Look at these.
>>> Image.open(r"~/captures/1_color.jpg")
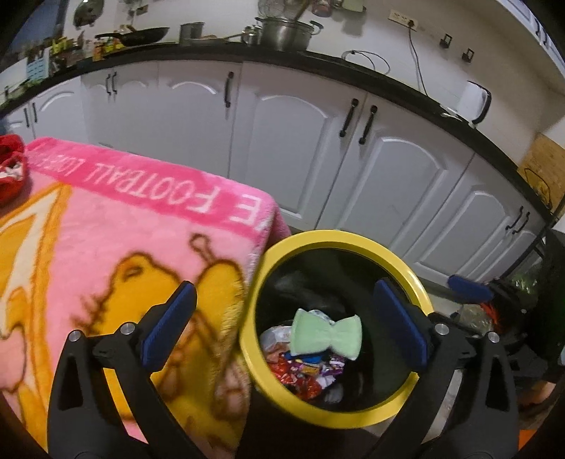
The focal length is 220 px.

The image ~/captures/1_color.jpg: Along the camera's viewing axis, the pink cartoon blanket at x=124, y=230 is 18.8 cm out.
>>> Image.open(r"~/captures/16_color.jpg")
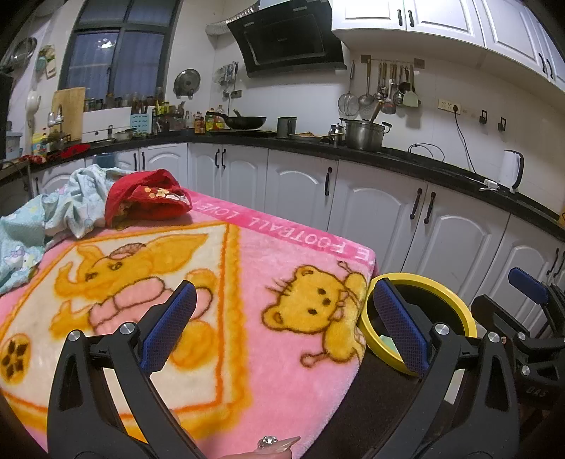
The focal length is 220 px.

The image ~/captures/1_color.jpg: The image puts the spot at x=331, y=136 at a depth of 61.1 cm.
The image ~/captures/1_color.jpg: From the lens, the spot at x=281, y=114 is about 61.5 cm away.
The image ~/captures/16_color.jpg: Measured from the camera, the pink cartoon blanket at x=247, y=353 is 20.3 cm away.
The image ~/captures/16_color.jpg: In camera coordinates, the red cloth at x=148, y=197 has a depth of 41.4 cm.
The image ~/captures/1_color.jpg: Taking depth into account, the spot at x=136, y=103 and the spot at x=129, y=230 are 93.9 cm apart.
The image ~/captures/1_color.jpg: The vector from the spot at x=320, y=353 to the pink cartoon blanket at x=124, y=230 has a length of 38.7 cm.
